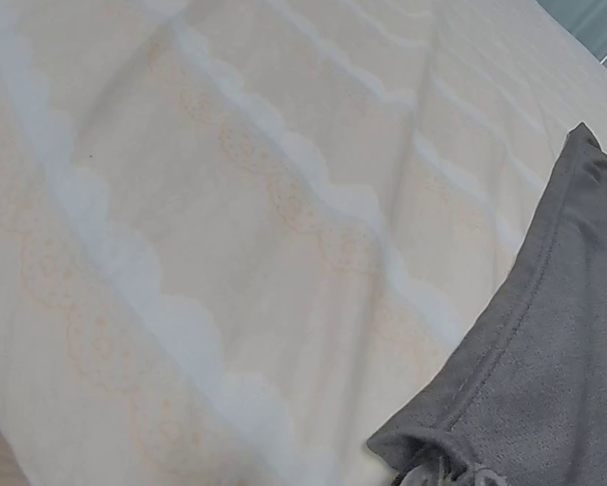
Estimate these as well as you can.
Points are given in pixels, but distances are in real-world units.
Q1. How far does point <264, 49> sit from point <127, 190>?
A1. approx 112mm

Q2. How far does point <305, 257> sit from point <564, 408>?
A2. approx 114mm

Q3. How far does point <404, 13> sit from point <472, 81>?
A3. approx 94mm

Q4. How much more remote from the camera is point <404, 13> than point <237, 283>?
A4. 189mm behind.

Q5. Between point <127, 190> and point <264, 49>, which is nearer the lens?
A5. Point <127, 190> is in front.

Q6. Distance of point <305, 257> from the lens?
A6. Estimated at 132mm.

Q7. Which has the larger depth value, point <472, 81> or point <564, 408>?
A7. Point <472, 81> lies farther out.

